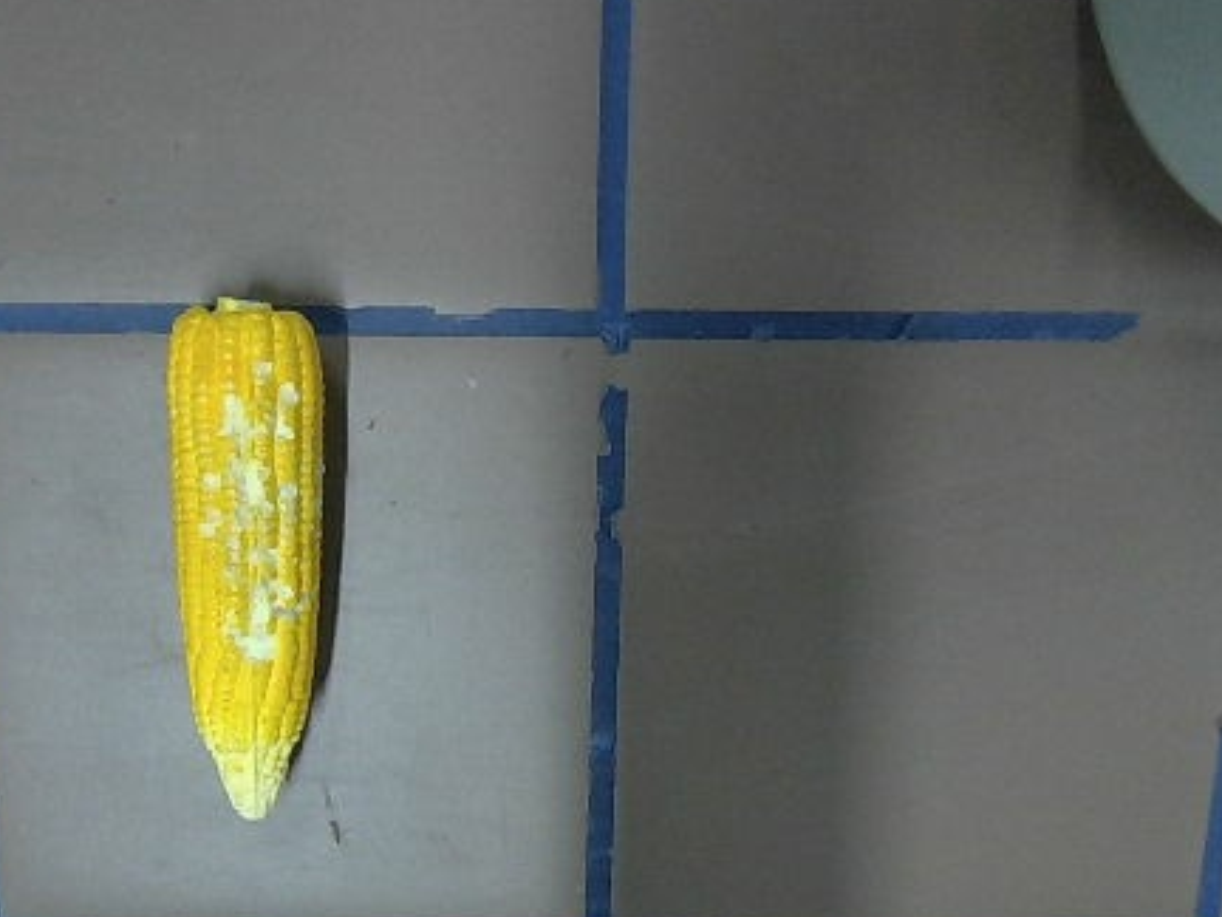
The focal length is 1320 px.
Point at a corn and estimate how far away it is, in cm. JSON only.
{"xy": [244, 377], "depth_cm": 42.2}
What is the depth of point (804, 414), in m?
0.47
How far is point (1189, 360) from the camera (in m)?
0.47
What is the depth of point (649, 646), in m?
0.50
